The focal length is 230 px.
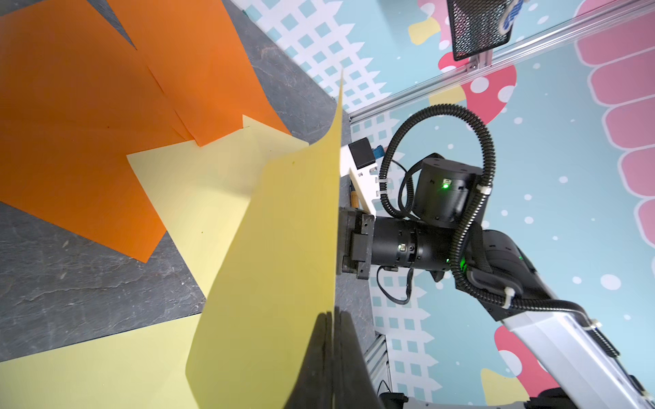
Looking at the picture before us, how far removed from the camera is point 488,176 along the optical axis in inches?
8.83

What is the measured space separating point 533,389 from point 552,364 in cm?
49.0

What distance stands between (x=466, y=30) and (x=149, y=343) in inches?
23.14

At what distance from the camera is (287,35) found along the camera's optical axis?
1.780 ft

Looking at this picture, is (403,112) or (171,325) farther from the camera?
(403,112)

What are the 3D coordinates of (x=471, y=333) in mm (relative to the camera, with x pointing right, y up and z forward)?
(388, -351, 631)

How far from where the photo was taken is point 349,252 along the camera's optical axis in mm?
253

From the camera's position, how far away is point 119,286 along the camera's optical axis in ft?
0.732

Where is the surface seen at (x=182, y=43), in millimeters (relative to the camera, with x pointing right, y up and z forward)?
(-211, 206, 323)

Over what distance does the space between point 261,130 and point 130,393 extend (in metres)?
0.367

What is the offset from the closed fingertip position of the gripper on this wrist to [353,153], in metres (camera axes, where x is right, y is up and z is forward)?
(0.027, 0.101, 0.182)

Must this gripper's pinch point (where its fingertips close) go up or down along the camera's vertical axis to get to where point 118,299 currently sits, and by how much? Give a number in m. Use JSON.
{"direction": "down", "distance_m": 0.041}

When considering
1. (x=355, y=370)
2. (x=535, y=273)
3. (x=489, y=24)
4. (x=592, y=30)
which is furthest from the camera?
(x=592, y=30)

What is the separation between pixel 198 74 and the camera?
337mm

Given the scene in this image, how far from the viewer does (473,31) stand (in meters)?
0.373

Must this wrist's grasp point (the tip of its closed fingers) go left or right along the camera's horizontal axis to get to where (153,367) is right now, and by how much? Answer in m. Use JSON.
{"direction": "left", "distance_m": 0.182}

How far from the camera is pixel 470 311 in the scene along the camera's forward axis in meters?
0.637

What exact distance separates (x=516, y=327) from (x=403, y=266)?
0.400 ft

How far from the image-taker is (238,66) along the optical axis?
40.9cm

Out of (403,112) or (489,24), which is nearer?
(489,24)

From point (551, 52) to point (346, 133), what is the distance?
586 mm

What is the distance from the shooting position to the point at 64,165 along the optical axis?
0.206 meters

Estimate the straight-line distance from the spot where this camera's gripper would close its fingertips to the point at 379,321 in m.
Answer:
0.769

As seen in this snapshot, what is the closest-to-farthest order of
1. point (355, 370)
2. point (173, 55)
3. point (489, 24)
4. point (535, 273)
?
point (355, 370) < point (535, 273) < point (173, 55) < point (489, 24)

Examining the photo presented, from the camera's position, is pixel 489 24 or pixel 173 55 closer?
pixel 173 55

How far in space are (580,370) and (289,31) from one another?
70.3cm

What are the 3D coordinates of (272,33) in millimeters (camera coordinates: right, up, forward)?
(-137, 360, 532)
